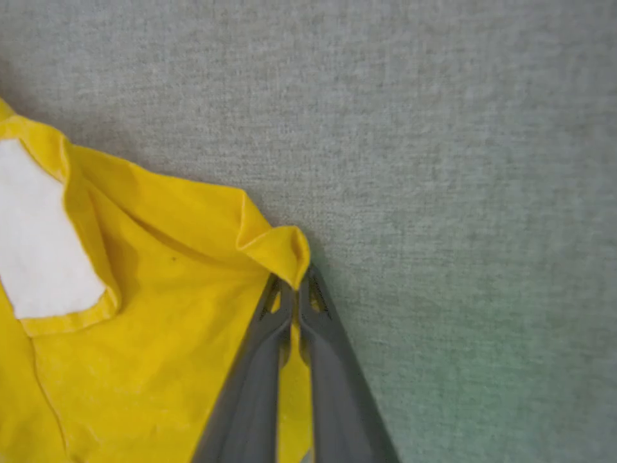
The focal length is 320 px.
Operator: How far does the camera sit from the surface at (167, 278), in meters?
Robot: I'd estimate 0.114m.
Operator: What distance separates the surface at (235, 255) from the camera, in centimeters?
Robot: 10.9cm, roughly.
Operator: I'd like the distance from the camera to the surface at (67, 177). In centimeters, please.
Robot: Its depth is about 10.1cm.
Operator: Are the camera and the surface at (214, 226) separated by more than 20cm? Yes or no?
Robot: no
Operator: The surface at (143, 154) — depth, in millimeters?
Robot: That's 111mm.
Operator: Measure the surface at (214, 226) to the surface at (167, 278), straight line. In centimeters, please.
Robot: About 2.8cm, straight-line.
